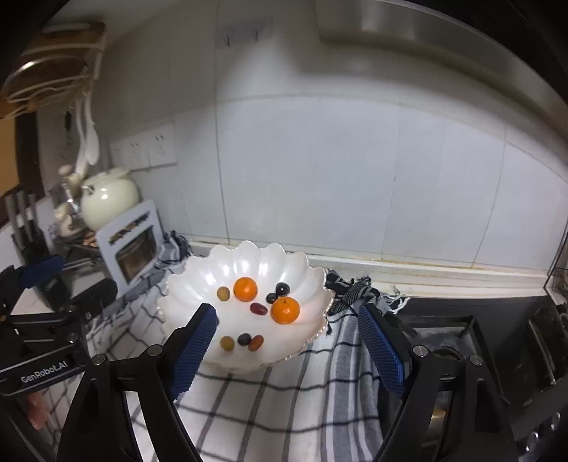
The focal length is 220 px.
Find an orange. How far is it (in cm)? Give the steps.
Position in the image: (284, 311)
Opposite edges: (271, 310), (299, 310)
Span in pixels = 299 - 271 = 28 px
Real span ~ 4.5 cm
Distance = focal length * real span / span in pixels = 220 * 4.5 / 28 = 35.4 cm
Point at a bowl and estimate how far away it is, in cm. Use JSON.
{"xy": [269, 265], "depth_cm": 44.3}
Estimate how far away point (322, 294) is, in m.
0.35
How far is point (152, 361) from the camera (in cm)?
6.6
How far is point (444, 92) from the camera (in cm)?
23.7
